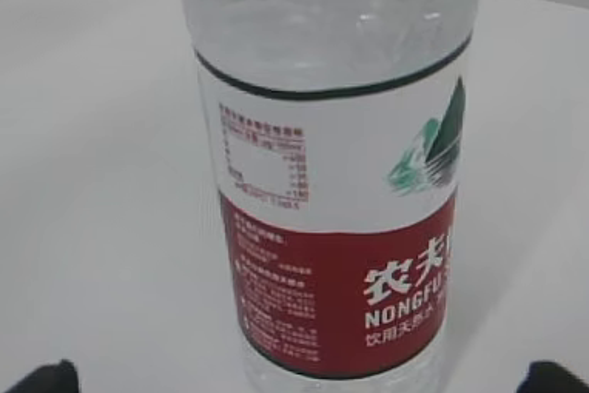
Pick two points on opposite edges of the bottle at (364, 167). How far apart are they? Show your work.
Real size ≈ 5.7 cm
Edges: (213, 167), (457, 167)
Apparent size = 457 − 213 = 244 px
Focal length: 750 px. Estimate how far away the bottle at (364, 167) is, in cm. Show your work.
Distance from the camera = focal length × real size ÷ apparent size = 750 × 5.7 ÷ 244 = 17.5 cm
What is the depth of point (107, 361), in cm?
25.9
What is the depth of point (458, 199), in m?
0.31
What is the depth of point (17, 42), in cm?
45.5
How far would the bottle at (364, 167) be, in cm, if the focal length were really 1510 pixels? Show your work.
Distance from the camera = focal length × real size ÷ apparent size = 1510 × 5.7 ÷ 244 = 35.3 cm
